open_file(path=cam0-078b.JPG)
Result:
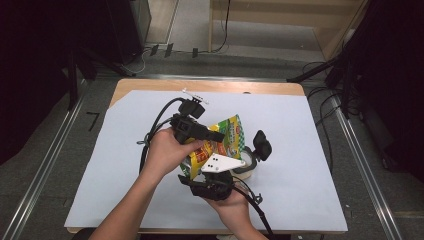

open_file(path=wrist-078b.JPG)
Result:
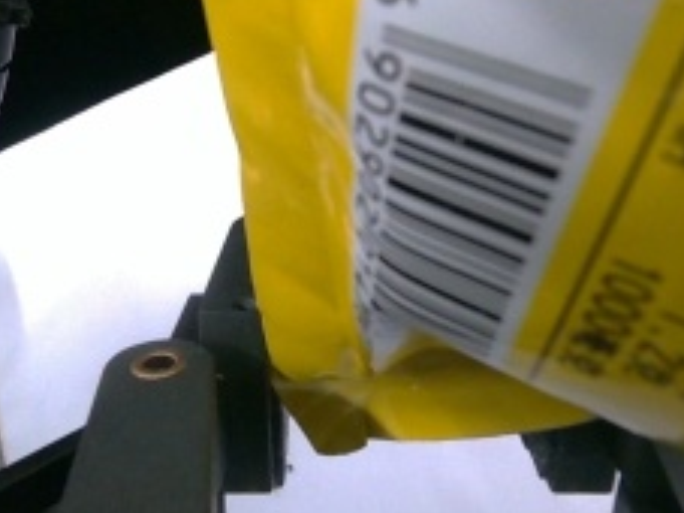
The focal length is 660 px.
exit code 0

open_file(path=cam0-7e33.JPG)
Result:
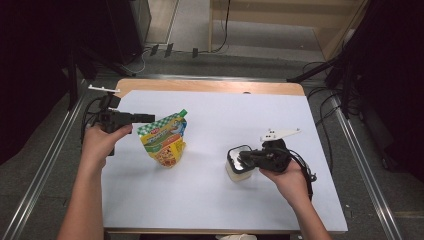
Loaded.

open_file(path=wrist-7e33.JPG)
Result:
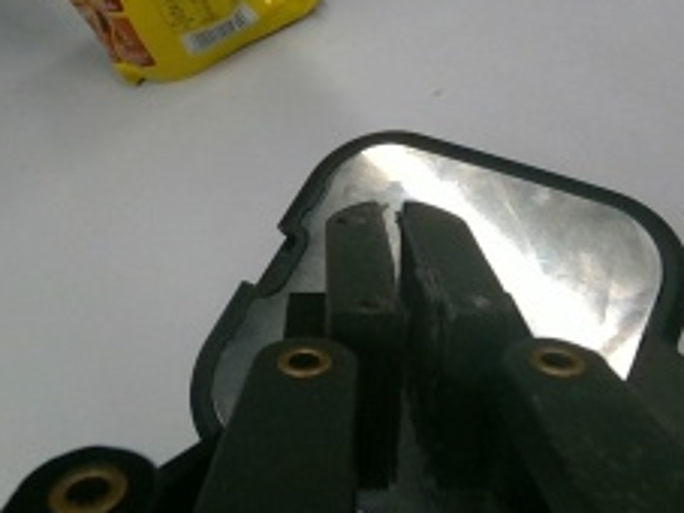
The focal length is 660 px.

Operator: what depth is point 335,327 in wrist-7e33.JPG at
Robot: Roughly 0.080 metres.
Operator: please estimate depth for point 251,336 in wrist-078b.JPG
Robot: 0.079 metres, roughly.
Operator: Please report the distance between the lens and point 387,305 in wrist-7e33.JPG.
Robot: 0.081 metres from the camera.
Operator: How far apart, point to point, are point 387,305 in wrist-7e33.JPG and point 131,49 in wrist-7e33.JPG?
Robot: Approximately 0.231 metres.
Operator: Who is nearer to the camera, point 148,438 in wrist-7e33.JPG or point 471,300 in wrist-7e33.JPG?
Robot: It's point 471,300 in wrist-7e33.JPG.
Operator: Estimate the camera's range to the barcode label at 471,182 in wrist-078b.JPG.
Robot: It's roughly 0.049 metres from the lens.
